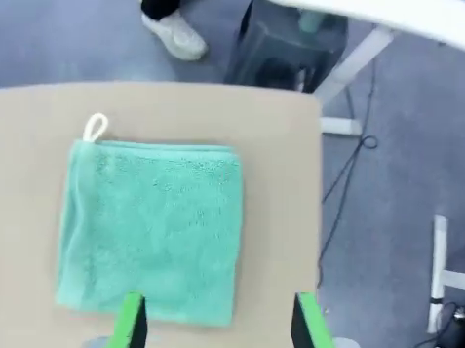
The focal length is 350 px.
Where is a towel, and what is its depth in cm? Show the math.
Position in the image: (151, 230)
Opposite edges: (64, 209), (241, 230)
Span in the image = sqrt((241 - 64)^2 + (230 - 209)^2) = 178 px
True span: about 17.4 cm
Distance from the camera = focal length * true span / span in the image = 350 * 17.4 / 178 = 34.2 cm
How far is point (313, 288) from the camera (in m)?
0.360
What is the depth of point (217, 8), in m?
1.267
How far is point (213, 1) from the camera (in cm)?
126.7
